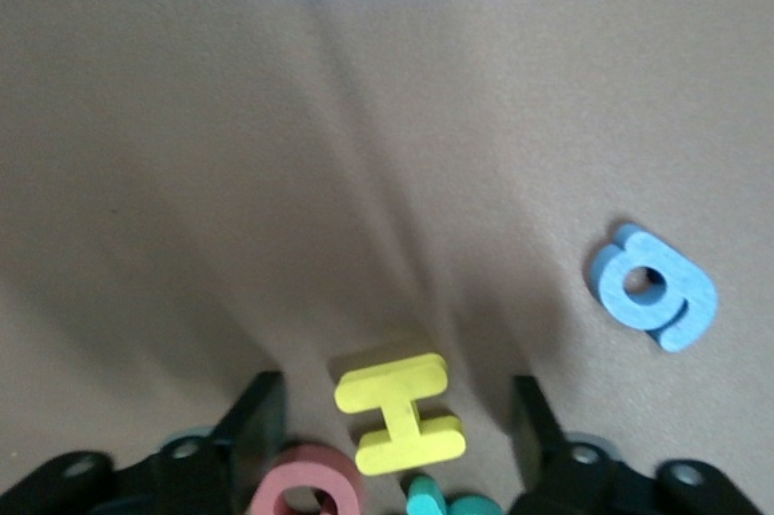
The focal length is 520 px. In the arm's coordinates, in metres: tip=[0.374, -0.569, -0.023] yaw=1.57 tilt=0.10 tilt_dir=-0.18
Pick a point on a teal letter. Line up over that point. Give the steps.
Teal letter: at (446, 512)
Going straight down, the gripper lands at: (398, 412)
Offset right in the image ≈ 0.014 m
Offset up in the image ≈ -0.023 m
Image right, in the arm's axes = (cos(yaw), sin(yaw)) = (cos(1.57), sin(1.57)) = (0.001, 1.000)
Image up, in the arm's axes = (-sin(yaw), cos(yaw)) = (-1.000, 0.001)
Move = offset right × image right + offset up × image up = 0.014 × (0.001, 1.000) + (-0.023) × (-1.000, 0.001) = (0.023, 0.014) m
New position = tip + move = (0.374, -0.569) + (0.023, 0.014) = (0.397, -0.555) m
Distance to move = √(0.023² + 0.014²) = 0.027 m
Lined up to begin with (within 0.02 m)? 0.027 ≥ 0.02, so no
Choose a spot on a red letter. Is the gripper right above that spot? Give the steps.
Red letter: at (311, 498)
Going straight down, the gripper lands at: (398, 412)
Offset right in the image ≈ -0.027 m
Offset up in the image ≈ -0.021 m
Image right, in the arm's axes = (cos(yaw), sin(yaw)) = (cos(1.57), sin(1.57)) = (0.001, 1.000)
Image up, in the arm's axes = (-sin(yaw), cos(yaw)) = (-1.000, 0.001)
Move = offset right × image right + offset up × image up = -0.027 × (0.001, 1.000) + (-0.021) × (-1.000, 0.001) = (0.021, -0.027) m
New position = tip + move = (0.374, -0.569) + (0.021, -0.027) = (0.395, -0.596) m
Distance to move = √(0.021² + (-0.027)²) = 0.034 m
Lined up (within 0.02 m)? 0.034 ≥ 0.02, so no
